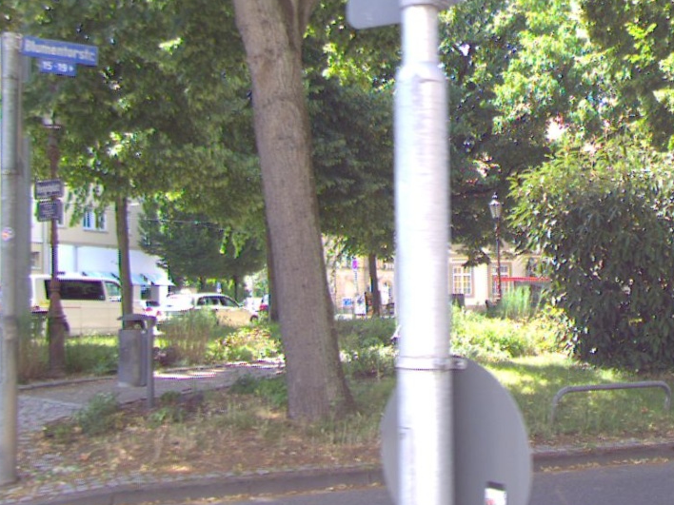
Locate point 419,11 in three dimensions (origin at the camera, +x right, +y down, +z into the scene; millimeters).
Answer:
(250, -686, 2775)

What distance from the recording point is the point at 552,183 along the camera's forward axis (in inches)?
546

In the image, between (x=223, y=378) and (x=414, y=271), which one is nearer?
(x=414, y=271)

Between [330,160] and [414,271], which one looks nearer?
[414,271]

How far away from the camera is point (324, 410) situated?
355 inches

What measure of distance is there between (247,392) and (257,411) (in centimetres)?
103

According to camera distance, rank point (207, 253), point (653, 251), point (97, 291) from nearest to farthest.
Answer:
point (653, 251)
point (97, 291)
point (207, 253)

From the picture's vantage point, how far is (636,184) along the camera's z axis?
41.7 ft

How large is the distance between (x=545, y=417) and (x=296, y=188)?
332 centimetres

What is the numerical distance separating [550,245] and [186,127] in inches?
342

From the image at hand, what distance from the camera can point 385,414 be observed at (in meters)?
8.95

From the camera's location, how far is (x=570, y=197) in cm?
1278

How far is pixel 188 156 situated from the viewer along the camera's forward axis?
61.8ft

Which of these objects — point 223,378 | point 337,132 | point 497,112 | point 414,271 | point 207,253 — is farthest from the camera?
point 207,253

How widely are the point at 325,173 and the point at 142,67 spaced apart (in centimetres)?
740

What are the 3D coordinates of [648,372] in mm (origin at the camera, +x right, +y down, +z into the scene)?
(4215, 1556, 12271)

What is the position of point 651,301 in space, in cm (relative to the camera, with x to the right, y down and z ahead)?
(452, 69, 1304)

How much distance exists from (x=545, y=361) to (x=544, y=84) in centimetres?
2188

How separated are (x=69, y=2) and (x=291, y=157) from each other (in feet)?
8.24

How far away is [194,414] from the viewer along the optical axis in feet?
28.9

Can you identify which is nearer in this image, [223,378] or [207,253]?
[223,378]

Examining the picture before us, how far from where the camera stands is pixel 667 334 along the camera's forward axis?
12.9m

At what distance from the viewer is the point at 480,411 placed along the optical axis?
9.43 meters
